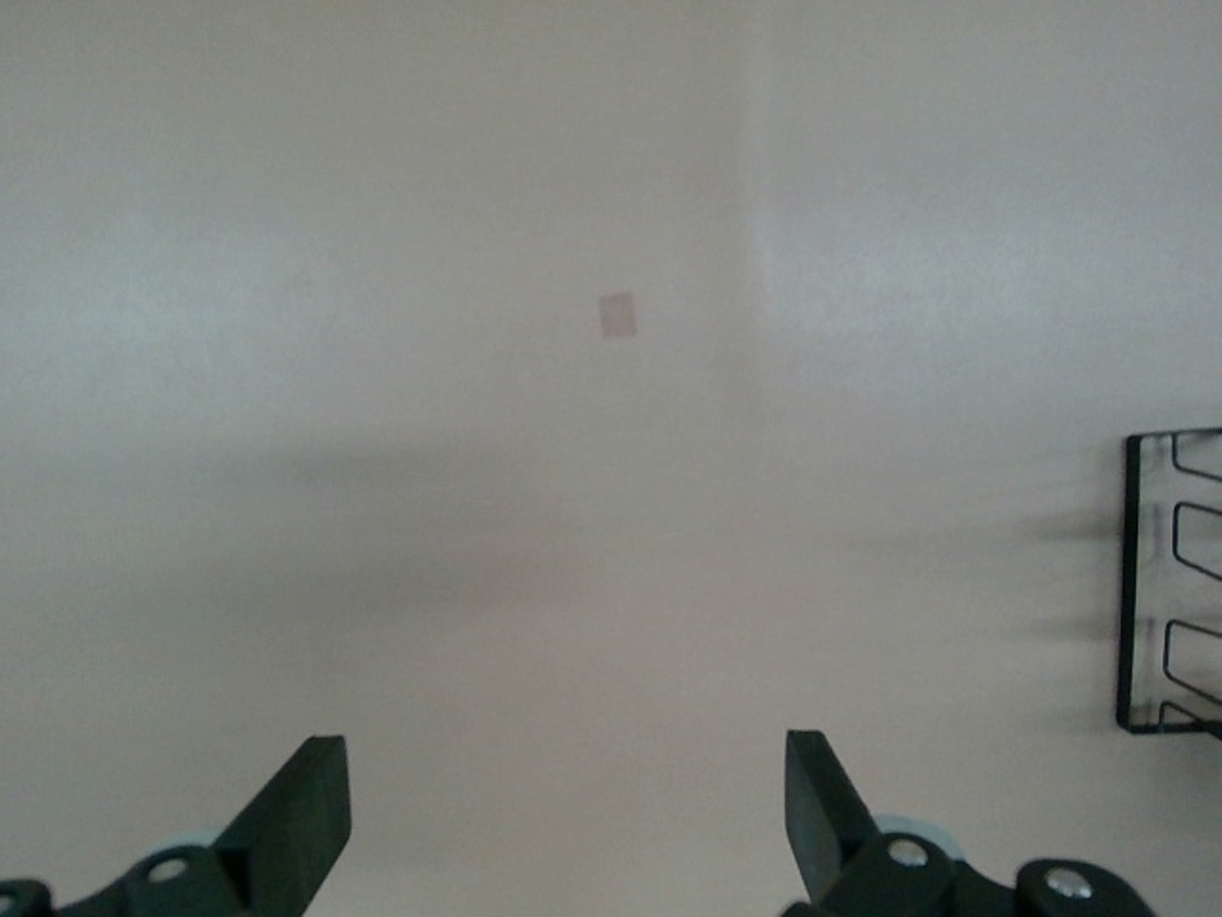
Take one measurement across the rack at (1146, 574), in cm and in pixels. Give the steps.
Real size ≈ 22.7 cm
Opposite edges: (1168, 432), (1168, 732)
Size in pixels = 732 - 432 = 300 px
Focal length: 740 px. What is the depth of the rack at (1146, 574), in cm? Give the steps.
Distance = focal length · real size / size in pixels = 740 · 22.7 / 300 = 56.0 cm
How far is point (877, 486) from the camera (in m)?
0.533
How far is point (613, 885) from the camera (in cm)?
58.2
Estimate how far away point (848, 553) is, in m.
0.541
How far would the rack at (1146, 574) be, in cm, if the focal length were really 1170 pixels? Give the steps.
Distance = focal length · real size / size in pixels = 1170 · 22.7 / 300 = 88.5 cm
